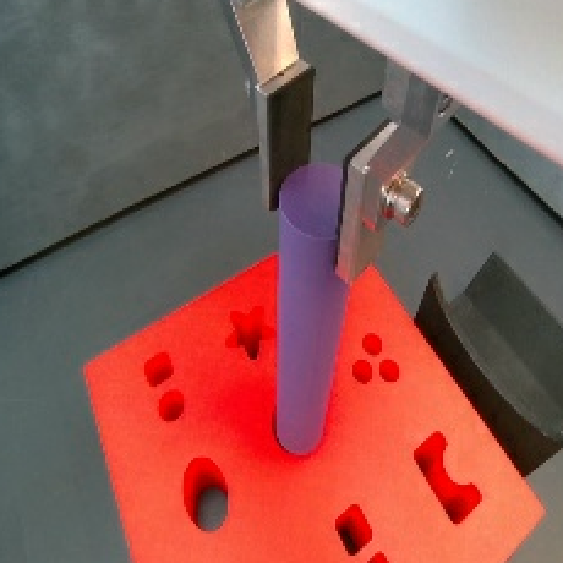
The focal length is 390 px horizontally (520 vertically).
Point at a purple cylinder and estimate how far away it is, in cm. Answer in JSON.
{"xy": [312, 294], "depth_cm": 15.7}
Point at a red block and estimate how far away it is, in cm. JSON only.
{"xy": [407, 500], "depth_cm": 24.1}
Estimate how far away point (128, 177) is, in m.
0.402
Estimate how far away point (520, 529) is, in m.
0.235
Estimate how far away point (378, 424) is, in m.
0.263
